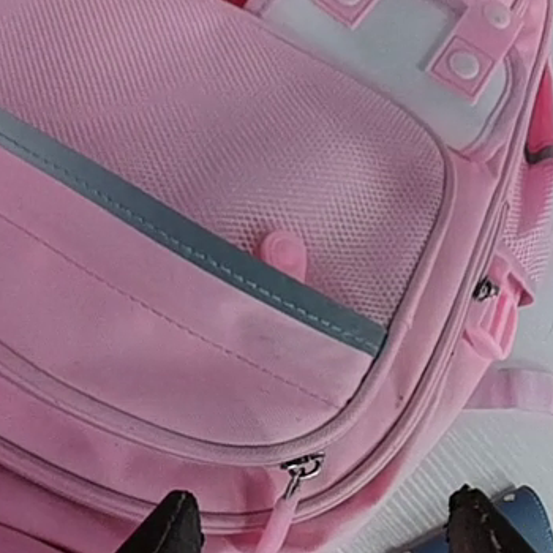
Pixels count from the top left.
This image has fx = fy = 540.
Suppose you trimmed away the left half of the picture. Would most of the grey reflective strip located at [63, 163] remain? no
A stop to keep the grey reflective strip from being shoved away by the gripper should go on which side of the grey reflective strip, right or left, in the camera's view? left
